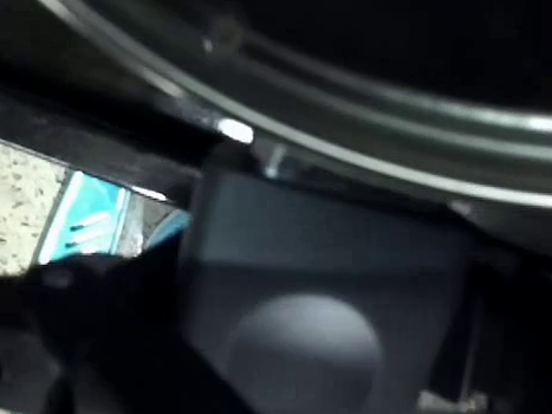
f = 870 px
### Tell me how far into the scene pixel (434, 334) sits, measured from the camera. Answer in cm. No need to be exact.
Approximately 11 centimetres.

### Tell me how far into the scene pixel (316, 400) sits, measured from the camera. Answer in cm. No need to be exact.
Approximately 9 centimetres.

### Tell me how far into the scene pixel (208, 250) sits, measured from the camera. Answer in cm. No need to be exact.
Approximately 13 centimetres.

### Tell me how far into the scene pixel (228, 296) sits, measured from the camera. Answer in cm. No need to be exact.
Approximately 13 centimetres.

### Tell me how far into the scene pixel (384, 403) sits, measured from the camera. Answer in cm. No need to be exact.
Approximately 12 centimetres.

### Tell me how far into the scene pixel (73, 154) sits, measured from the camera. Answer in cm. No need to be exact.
Approximately 23 centimetres.

